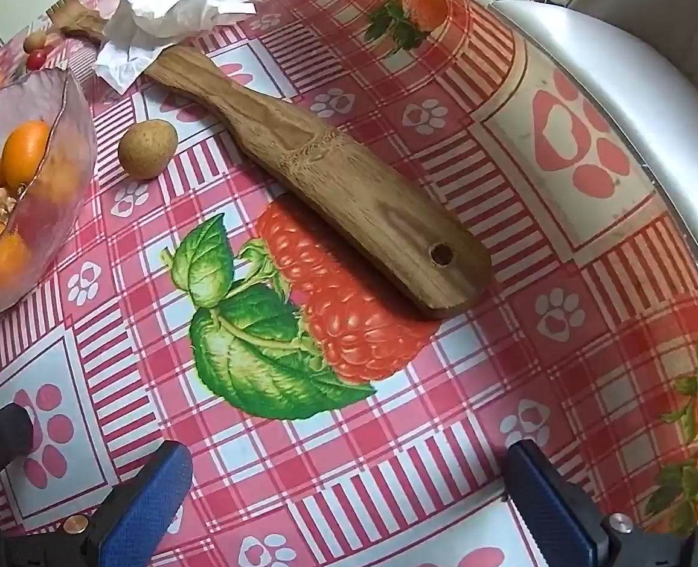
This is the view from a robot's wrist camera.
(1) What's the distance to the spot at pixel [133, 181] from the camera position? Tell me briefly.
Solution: It's roughly 14.1 centimetres from the lens.
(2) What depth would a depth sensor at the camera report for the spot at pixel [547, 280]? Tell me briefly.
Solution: Somewhere near 11.7 centimetres.
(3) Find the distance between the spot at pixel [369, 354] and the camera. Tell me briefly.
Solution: About 11.1 centimetres from the camera.
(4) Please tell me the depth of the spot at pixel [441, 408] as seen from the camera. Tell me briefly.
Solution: Somewhere near 10.4 centimetres.
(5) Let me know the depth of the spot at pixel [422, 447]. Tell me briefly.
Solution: Approximately 9.9 centimetres.
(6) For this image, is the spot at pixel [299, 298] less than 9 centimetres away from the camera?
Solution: no
